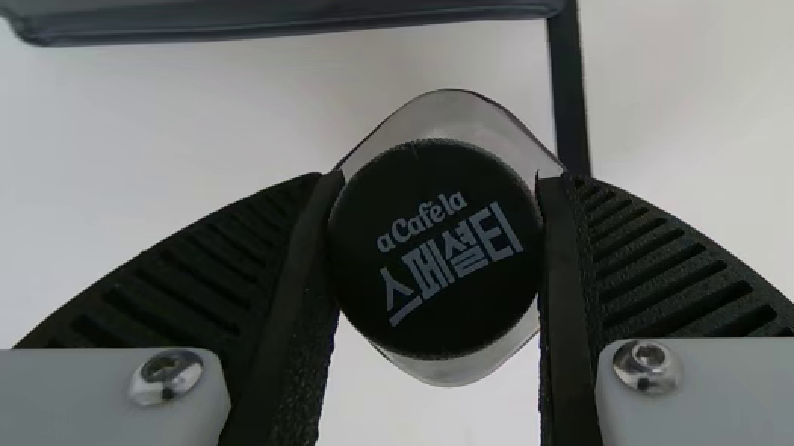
**If x increases rightward in the image, is the image x of the black cap at pixel (434, 226) minus the image x of the screw at pixel (170, 374) positive or negative?**
positive

**If a gripper is opened to exactly fit the screw at pixel (170, 374) and then used on the black cap at pixel (434, 226), would the opening be too wide or too narrow?**
too narrow

**To correct an aim that landed on the screw at pixel (170, 374) when the black cap at pixel (434, 226) was the target, which way in the image should it move, left or right?**
right

**Suppose you set the screw at pixel (170, 374) and the black cap at pixel (434, 226) one over the other. Which one could be fully concealed beneath the other, the screw at pixel (170, 374) or the black cap at pixel (434, 226)?**
the screw

**If an editor dragged the two together until they overlapped, respecting occlusion by depth, which of the black cap at pixel (434, 226) or the screw at pixel (170, 374) would stay fully visible?**
the screw

